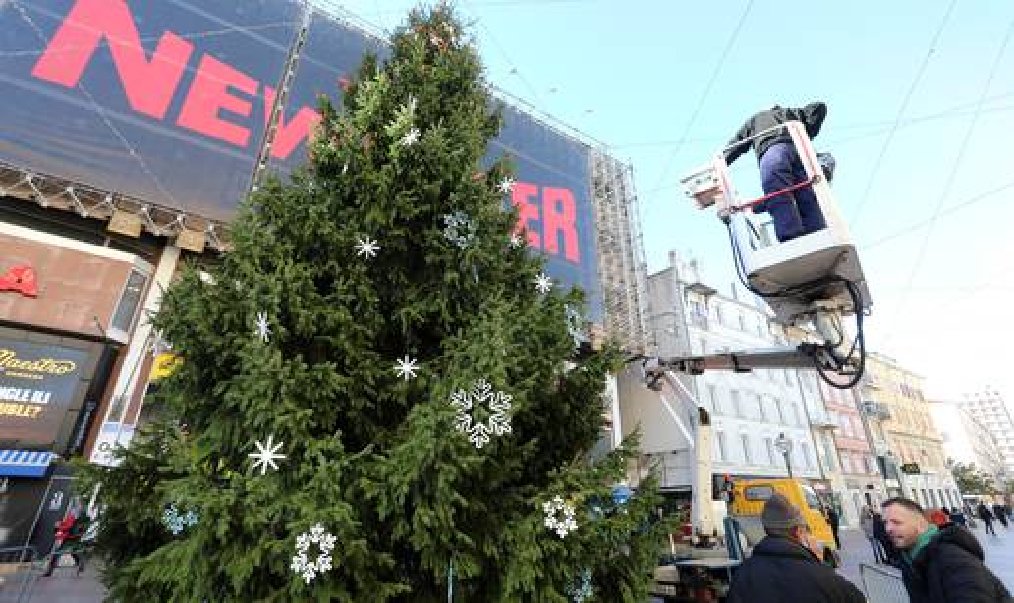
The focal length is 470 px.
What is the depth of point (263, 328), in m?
2.960
